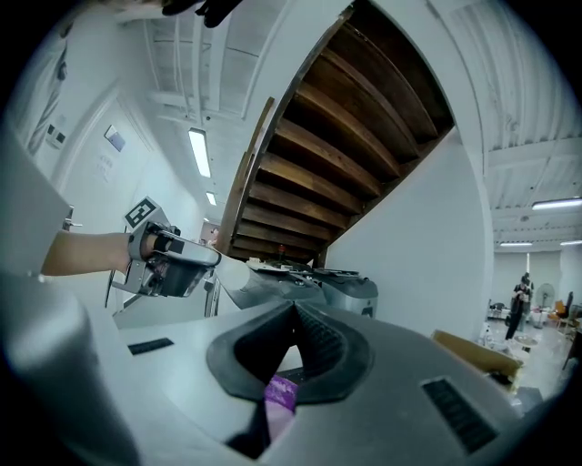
Between pixel column 369, row 187 and pixel column 261, row 155, which is further from where the shot was taken?
=> pixel column 369, row 187
depth from camera for pixel column 176, row 180
Roughly is fine.
=> 2.16 m
Depth estimate for pixel column 203, row 236, please. Roughly is fine.
=> 4.45 m
Now determine: pixel column 231, row 115 or pixel column 227, row 190, which is farther from the camera?
=> pixel column 227, row 190
Please tell me the depth of pixel column 372, row 185 as seen from the camera. Roughly is fine.
=> 1.19 m
Pixel column 203, row 236 from pixel column 372, row 185, distance? Roughly is fine.
=> 5.25 m
